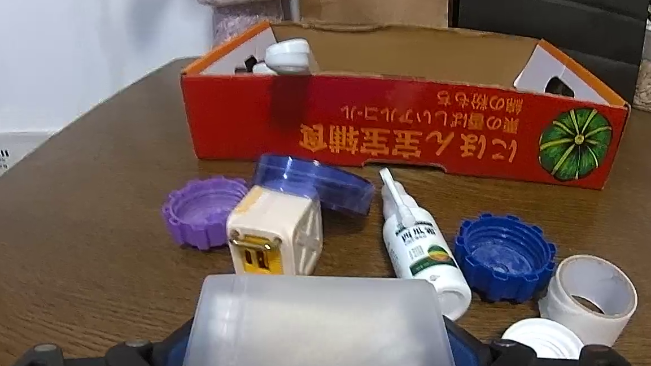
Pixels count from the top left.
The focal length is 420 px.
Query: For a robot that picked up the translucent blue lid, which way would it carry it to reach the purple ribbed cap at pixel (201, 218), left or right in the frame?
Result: Left
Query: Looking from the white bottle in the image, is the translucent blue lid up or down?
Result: Up
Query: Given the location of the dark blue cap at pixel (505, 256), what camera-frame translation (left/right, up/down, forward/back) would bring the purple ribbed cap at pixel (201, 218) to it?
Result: Right: 15.9 centimeters, down: 2.0 centimeters, back: 2.1 centimeters
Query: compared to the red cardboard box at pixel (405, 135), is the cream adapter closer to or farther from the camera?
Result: Closer
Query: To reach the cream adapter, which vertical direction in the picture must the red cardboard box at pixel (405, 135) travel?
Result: Down
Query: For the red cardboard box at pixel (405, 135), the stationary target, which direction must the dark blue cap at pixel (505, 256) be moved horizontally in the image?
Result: Left
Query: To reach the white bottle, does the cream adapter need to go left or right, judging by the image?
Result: Right
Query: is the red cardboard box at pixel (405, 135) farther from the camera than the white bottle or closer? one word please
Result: Farther
